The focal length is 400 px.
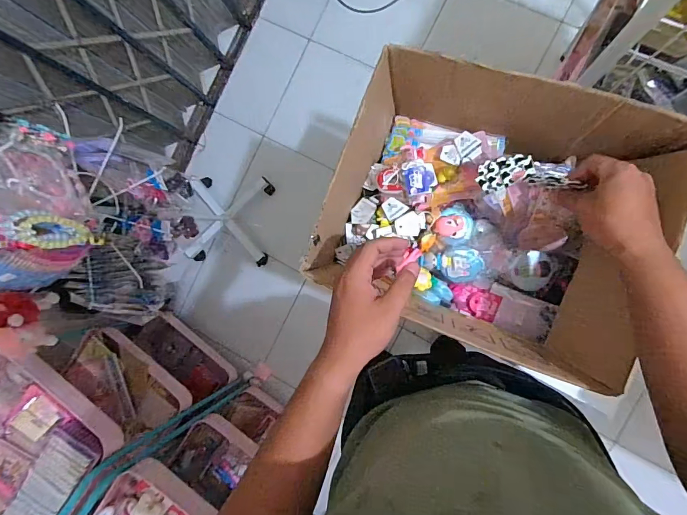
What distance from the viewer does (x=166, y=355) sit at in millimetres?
1383

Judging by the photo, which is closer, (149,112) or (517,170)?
(517,170)

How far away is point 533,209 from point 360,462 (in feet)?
1.312

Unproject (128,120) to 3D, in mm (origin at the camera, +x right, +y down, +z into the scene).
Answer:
(-676, -433, 1288)

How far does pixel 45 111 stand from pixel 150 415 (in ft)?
2.774

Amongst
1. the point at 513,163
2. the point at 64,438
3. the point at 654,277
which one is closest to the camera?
the point at 654,277

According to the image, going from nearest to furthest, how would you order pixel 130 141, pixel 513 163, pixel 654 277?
pixel 654 277 < pixel 513 163 < pixel 130 141

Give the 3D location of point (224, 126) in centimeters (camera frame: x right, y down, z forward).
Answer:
(-44.8, -49.7, 153.4)

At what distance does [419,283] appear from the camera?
0.604m

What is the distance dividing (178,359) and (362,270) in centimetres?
117.6

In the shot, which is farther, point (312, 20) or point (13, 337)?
point (312, 20)

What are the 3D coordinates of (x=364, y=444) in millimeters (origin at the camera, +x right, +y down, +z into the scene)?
(23, 203, 432)

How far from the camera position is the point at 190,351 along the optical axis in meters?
1.399

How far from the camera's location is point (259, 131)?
1503mm

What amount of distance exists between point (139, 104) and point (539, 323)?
1316 mm

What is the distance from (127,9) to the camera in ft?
3.673

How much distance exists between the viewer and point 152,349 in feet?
4.479

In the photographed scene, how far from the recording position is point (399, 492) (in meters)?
0.330

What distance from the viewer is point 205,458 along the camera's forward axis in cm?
113.6

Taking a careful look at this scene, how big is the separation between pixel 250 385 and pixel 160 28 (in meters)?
1.173

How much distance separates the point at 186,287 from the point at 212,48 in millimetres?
876

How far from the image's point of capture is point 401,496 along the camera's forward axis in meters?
0.323

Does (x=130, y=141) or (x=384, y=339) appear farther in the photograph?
(x=130, y=141)
